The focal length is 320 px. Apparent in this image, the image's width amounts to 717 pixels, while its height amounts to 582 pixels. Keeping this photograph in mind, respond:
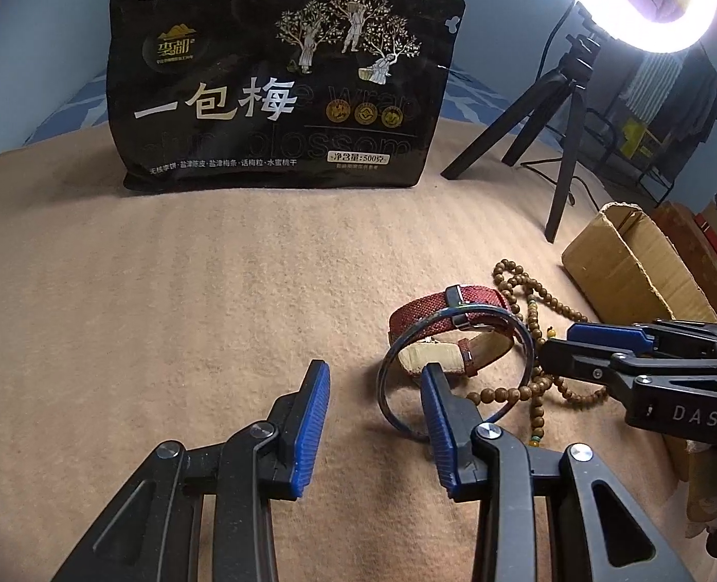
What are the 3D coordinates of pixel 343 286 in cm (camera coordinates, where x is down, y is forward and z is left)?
(-0.2, 17.7, 0.8)

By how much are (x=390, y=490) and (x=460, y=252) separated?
0.163 m

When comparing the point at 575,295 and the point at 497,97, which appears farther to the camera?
the point at 497,97

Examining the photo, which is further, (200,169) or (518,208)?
(518,208)

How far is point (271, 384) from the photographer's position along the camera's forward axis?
0.135m

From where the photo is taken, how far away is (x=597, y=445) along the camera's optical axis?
143 mm

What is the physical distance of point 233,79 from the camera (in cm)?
16.0

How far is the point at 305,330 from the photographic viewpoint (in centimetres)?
15.5

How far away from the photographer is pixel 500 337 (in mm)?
135

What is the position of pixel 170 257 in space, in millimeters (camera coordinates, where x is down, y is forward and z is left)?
(-19, 160, 109)

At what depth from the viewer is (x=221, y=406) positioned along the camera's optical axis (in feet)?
0.403

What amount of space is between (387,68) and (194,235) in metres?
0.169

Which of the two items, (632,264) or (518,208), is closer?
(632,264)

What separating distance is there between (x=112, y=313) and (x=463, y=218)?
0.254 metres

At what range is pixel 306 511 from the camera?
10.5 centimetres

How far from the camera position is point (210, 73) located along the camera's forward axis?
0.152 m

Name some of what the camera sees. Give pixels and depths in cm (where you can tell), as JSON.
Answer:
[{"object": "red woven watch strap", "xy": [409, 315], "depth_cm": 12.5}, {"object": "black snack bag", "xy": [279, 84], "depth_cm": 17.2}, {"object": "thin blue bangle", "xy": [524, 336]}, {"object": "ring-light tripod", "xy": [567, 160]}]

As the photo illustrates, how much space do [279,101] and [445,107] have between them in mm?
392
